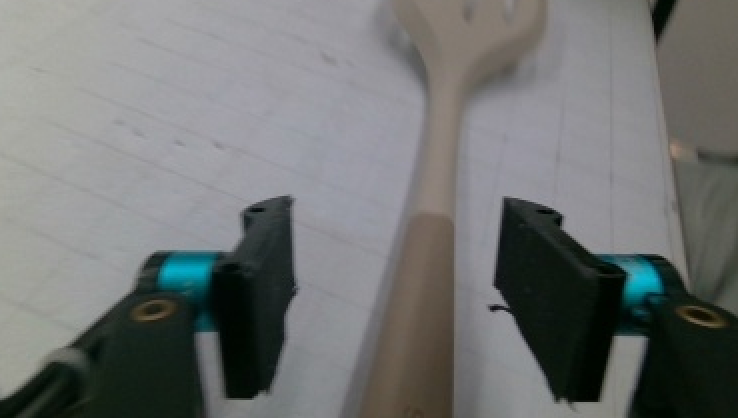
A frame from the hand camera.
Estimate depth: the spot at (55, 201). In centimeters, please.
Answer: 13.9 cm
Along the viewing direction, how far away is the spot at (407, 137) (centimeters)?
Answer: 18.4 cm
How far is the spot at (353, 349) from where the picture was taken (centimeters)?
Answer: 12.7 cm
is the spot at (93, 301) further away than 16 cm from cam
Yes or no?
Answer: No
